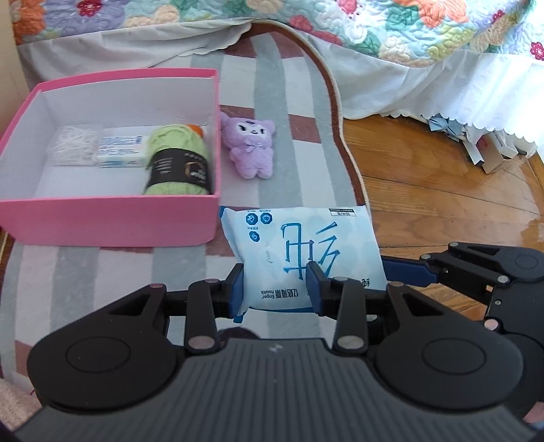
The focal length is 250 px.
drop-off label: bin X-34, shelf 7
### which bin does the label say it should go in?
bin X-34

### Which one is deeper in the image, the wipes pack seen at column 301, row 252 or point column 242, row 192?
point column 242, row 192

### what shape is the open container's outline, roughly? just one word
rectangular

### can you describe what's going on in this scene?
a black gripper is reaching toward a white and blue plastic-wrapped pack lying on a striped rug. next to it there's a pink box with a white inside holding a few items, plus a small purple plush toy. a floral quilted cover hangs down at the top, and there's wooden floor on the right.

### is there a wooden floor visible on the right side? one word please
yes

